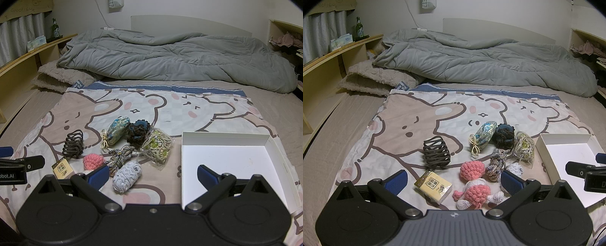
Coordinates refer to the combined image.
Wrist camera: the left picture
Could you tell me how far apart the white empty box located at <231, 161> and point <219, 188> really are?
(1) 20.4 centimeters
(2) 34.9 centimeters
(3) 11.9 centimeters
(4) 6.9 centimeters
2
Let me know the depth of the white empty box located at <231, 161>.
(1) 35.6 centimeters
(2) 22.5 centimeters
1
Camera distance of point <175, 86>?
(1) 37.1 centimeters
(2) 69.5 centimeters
2
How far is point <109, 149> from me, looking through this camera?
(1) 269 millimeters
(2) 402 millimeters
2
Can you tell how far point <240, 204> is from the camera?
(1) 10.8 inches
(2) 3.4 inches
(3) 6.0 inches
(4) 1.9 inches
4
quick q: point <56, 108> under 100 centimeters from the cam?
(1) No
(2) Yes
2
